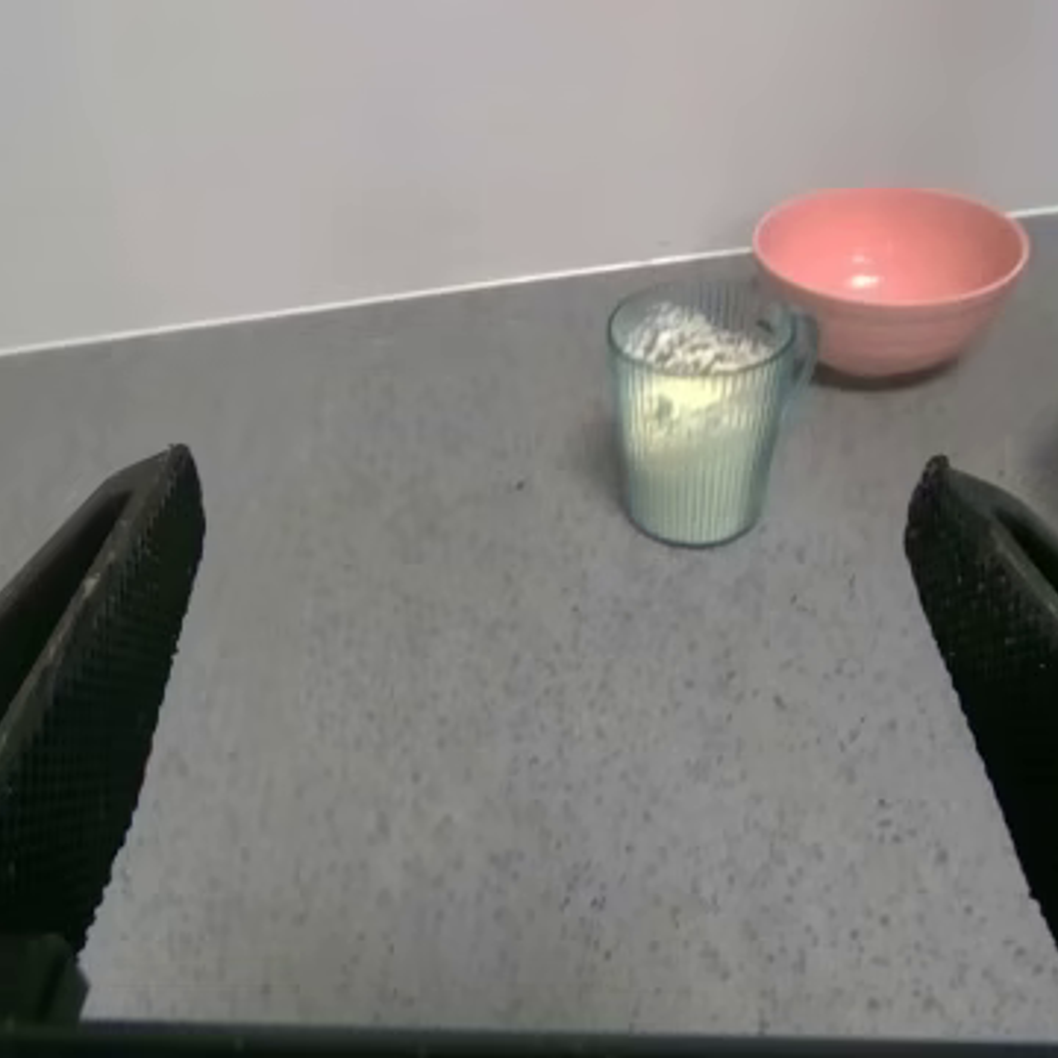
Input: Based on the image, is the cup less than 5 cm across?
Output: no
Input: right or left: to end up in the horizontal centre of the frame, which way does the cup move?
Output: left
